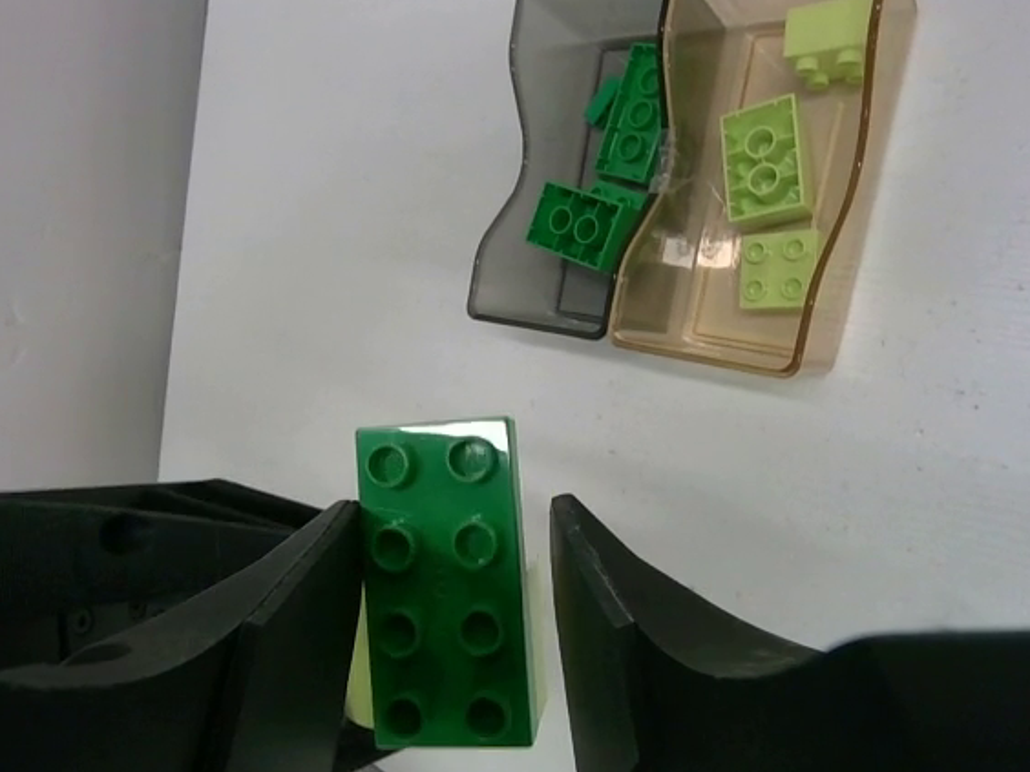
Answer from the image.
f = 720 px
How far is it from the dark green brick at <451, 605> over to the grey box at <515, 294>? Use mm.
Somewhere around 258 millimeters.
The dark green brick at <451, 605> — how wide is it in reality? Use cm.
Approximately 3 centimeters.
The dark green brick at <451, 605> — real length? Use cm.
It's 6 centimeters long.
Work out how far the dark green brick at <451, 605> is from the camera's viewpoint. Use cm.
It's 13 centimeters away.
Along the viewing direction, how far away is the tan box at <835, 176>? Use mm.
It's roughly 305 millimeters from the lens.
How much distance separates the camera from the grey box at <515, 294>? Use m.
Its depth is about 0.37 meters.
